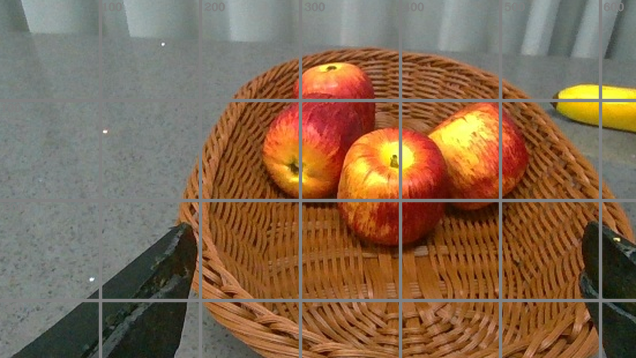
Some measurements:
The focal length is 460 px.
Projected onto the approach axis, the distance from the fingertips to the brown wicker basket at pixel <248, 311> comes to 0.046 metres.
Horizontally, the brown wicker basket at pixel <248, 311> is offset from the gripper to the left.
